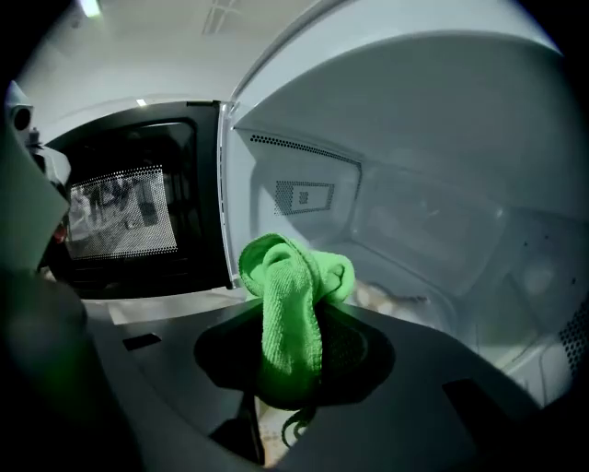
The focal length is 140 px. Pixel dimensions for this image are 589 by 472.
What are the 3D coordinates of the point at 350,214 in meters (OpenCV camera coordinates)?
(0.132, -0.044, 0.322)

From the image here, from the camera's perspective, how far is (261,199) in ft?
0.643

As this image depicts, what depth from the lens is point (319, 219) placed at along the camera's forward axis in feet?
0.978

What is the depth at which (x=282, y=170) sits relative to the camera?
0.186 m

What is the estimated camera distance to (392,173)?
0.775 ft

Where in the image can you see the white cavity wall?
(433, 213)

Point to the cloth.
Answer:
[284, 266]

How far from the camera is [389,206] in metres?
0.264

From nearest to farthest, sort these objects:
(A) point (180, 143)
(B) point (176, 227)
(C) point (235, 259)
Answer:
(A) point (180, 143), (B) point (176, 227), (C) point (235, 259)

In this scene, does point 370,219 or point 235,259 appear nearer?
point 235,259

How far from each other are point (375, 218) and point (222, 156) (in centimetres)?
31.3

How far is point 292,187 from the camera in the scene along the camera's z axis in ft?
0.728

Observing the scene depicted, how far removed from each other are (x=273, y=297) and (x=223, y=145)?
146mm

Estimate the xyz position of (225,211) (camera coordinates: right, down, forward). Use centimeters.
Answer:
(-8.0, -2.4, 15.1)

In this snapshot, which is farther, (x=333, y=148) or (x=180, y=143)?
(x=333, y=148)

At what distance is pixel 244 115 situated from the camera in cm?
9.5

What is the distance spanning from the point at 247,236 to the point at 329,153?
17.8 cm

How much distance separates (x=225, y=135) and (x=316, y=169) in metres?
0.149

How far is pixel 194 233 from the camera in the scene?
0.488 ft
